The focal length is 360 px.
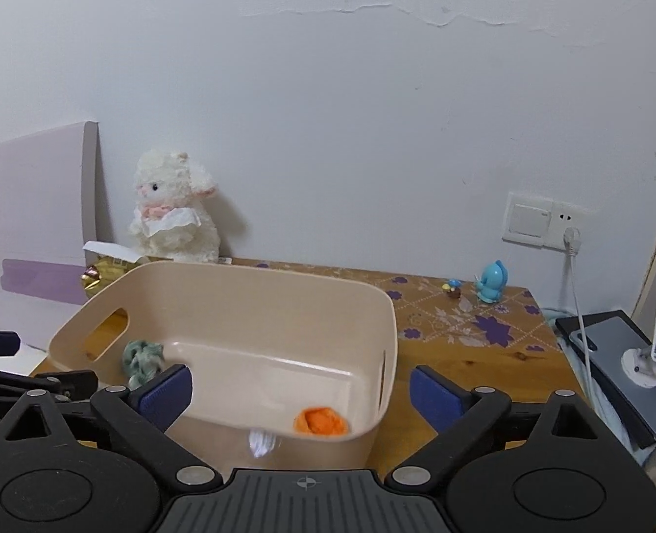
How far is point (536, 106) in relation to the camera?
500 mm

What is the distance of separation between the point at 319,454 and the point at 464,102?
544mm

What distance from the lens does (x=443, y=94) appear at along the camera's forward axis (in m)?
0.522

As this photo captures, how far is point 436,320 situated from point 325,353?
203 millimetres

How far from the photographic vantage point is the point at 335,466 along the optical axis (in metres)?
0.219

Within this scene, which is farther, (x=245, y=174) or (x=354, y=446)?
(x=245, y=174)

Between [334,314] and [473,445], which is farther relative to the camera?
[334,314]

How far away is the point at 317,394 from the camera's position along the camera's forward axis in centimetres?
38.6

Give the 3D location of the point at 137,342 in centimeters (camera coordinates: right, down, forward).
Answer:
(-20.9, 8.2, 35.9)

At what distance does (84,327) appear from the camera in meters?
0.308

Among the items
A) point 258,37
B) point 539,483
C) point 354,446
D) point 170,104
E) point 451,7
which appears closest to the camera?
point 539,483

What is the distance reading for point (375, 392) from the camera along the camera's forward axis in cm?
34.4

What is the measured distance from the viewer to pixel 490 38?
46.4cm

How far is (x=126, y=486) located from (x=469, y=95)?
0.623 metres

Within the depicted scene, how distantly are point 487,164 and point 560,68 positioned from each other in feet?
0.760

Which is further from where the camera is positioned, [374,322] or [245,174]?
[245,174]

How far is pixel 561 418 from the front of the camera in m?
0.076

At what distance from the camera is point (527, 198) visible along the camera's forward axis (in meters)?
0.571

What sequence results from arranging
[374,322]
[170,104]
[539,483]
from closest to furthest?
1. [539,483]
2. [374,322]
3. [170,104]

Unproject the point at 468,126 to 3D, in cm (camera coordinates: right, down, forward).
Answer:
(23.0, -23.0, 53.9)

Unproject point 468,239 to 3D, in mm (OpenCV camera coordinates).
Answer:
(251, -49, 622)

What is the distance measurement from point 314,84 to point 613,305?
755mm

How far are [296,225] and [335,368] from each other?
1.029 ft
